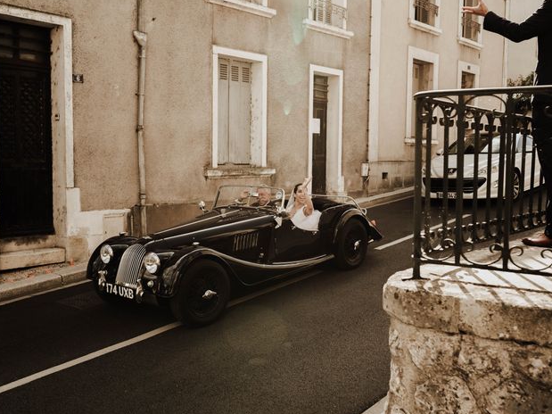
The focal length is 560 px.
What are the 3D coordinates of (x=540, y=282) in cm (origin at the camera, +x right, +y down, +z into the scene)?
(121, 34, 255)

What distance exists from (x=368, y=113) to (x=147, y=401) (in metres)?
11.7

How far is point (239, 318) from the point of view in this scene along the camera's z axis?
5692 mm

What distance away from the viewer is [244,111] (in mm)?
11773

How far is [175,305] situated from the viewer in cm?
527

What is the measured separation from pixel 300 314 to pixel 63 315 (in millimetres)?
2545

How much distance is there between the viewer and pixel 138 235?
31.4ft

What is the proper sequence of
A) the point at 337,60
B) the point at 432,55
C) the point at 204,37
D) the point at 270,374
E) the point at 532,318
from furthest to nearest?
the point at 432,55
the point at 337,60
the point at 204,37
the point at 270,374
the point at 532,318

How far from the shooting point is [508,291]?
2.43m

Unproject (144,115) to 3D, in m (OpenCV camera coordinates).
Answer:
(-2.23, -1.55, 9.46)

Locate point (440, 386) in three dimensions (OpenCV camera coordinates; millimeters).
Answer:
(734, 799, 2474)

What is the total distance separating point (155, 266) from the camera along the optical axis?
210 inches

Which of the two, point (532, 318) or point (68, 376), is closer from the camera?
point (532, 318)

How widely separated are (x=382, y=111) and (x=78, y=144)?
8.77 meters

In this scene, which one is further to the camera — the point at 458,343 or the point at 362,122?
the point at 362,122

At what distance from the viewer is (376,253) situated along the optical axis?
8284 mm

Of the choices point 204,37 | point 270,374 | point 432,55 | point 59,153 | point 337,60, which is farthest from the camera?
point 432,55

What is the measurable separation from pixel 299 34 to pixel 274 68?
3.80 ft

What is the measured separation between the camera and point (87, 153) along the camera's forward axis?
8.68m

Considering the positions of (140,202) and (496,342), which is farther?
(140,202)

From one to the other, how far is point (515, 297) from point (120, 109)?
25.8 feet

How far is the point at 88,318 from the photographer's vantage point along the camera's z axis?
5799mm

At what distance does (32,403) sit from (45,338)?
1.41m
